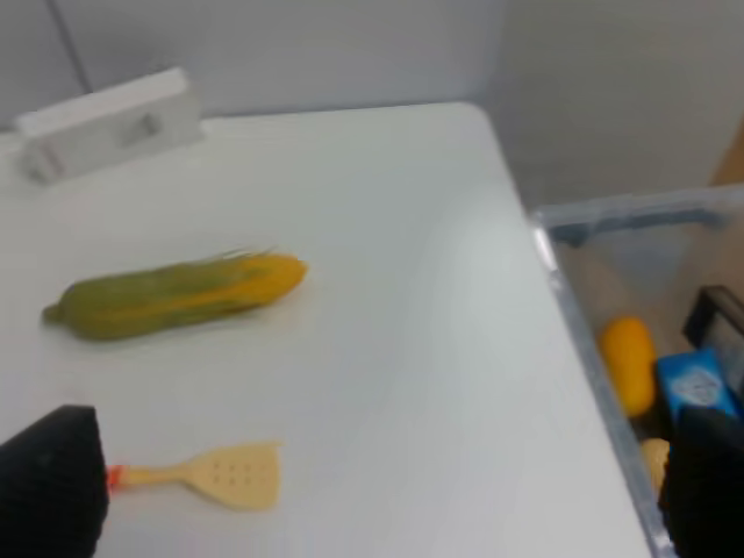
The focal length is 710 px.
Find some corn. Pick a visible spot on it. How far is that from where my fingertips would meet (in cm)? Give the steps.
Where the fingertips would meet: pixel (389, 456), depth ≈ 12.0 cm
Corn: pixel (174, 293), depth ≈ 54.7 cm
Ahead = object depth - fingertip depth = 54.7 - 12.0 = 42.7 cm
Right of the fingertips ≈ -15.6 cm
Down from the fingertips ≈ -1.9 cm
Total distance = √(ahead² + right² + down²) = √(42.7² + (-15.6)² + (-1.9)²) = 45.5 cm
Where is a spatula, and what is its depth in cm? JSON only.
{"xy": [215, 474], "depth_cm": 50.1}
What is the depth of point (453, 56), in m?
0.73
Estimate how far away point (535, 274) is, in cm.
63.2
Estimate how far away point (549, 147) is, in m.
0.90
